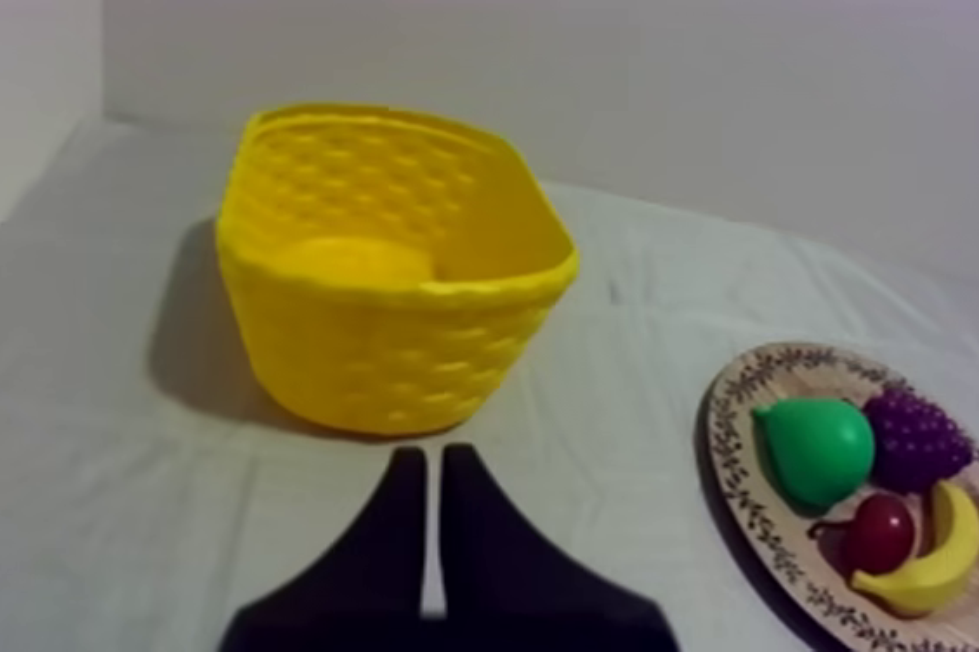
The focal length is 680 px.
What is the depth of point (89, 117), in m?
0.634
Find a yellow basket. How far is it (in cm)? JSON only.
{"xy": [398, 257], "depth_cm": 52.8}
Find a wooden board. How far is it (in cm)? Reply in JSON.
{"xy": [778, 371], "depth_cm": 48.3}
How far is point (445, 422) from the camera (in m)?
0.379
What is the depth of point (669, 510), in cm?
37.0
